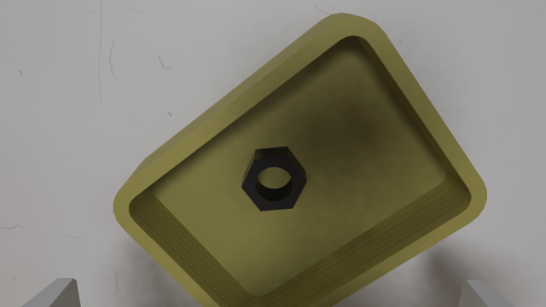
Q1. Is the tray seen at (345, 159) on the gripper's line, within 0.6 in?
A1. no

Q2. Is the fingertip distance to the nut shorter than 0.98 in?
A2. no

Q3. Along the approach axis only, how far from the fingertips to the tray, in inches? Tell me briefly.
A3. Approximately 1.7 in.

